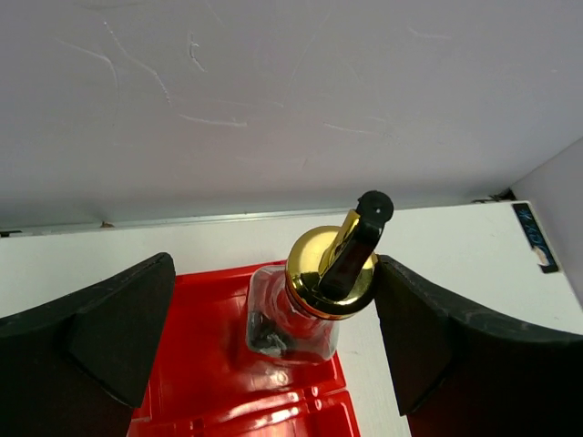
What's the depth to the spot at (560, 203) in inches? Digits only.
19.8
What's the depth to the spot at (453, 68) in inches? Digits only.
12.1
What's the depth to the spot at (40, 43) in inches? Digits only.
8.7
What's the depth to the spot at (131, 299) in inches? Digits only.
4.3
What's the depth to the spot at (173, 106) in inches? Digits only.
11.3
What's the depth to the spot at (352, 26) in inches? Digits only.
9.9
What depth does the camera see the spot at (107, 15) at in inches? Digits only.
8.4
